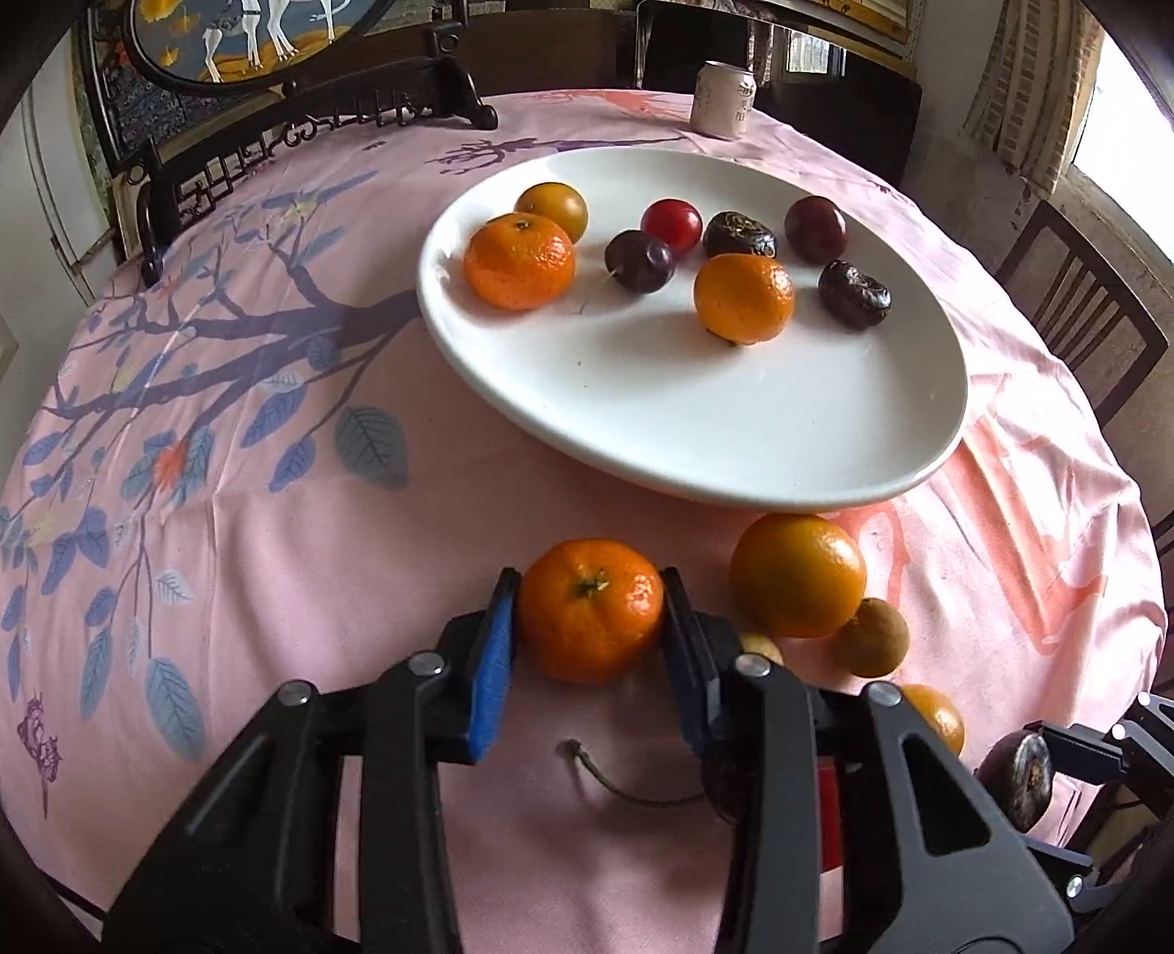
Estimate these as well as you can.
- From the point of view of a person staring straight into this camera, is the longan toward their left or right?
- left
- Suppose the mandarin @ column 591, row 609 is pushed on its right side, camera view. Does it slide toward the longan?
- no
